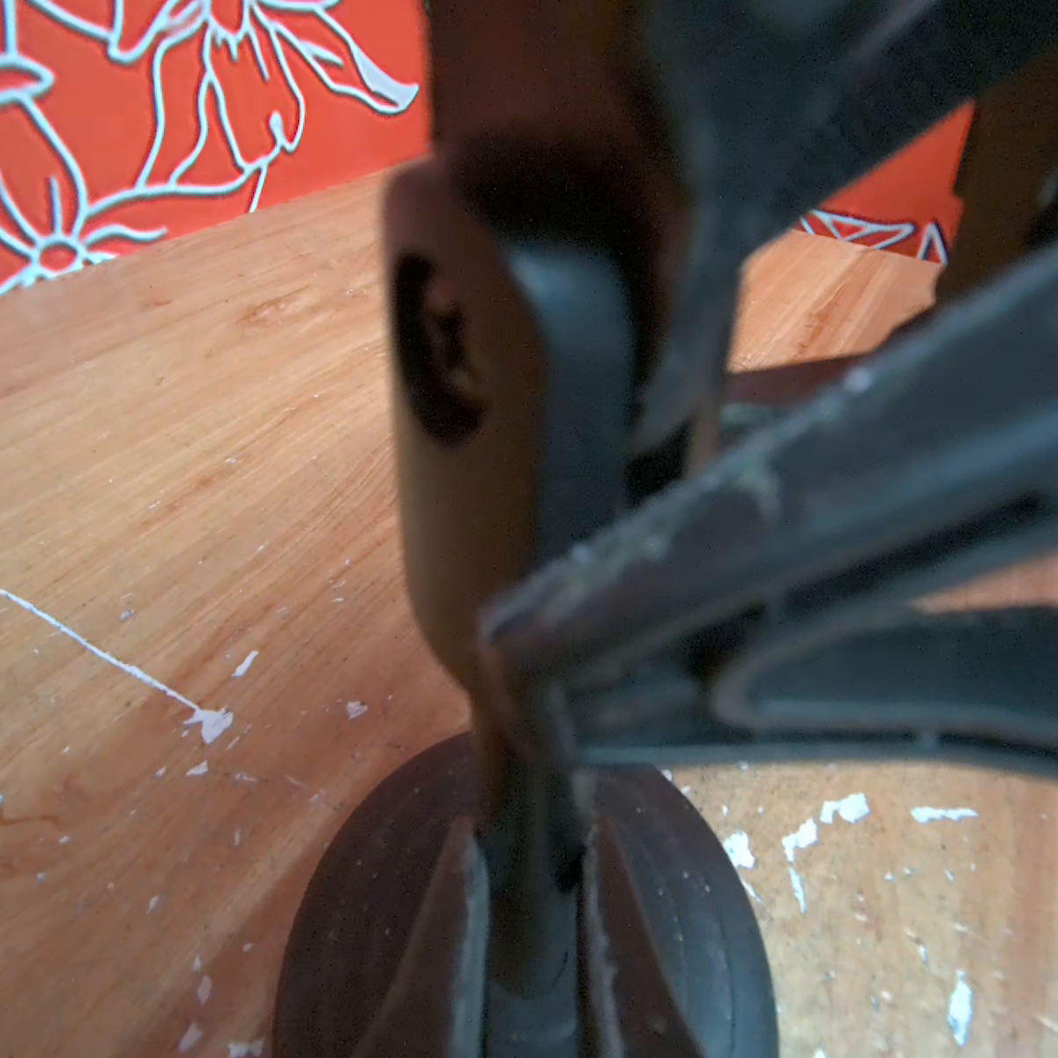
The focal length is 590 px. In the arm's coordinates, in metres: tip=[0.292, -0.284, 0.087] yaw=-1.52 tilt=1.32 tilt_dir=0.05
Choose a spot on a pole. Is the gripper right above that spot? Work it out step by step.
Pole: at (532, 916)
Where the gripper would land: (530, 980)
Offset right in the picture ≈ 0.000 m
Offset up in the picture ≈ -0.013 m, after correcting for the viewing angle (in raw pixels, the point is above the landing spot)
Picture right, in the arm's axes = (cos(yaw), sin(yaw)) = (cos(-1.52), sin(-1.52)) = (0.051, -0.999)
Picture up, in the arm's axes = (-sin(yaw), cos(yaw)) = (0.999, 0.051)
Move = offset right × picture right + offset up × picture up = 0.000 × (0.051, -0.999) + (-0.013) × (0.999, 0.051) = (-0.013, -0.001) m
Goal = tip + move = (0.292, -0.284) + (-0.013, -0.001) = (0.279, -0.285) m
Length of the move = √((-0.013)² + (-0.001)²) = 0.013 m
Lined up (within 0.02 m)? 0.013 < 0.02, so yes
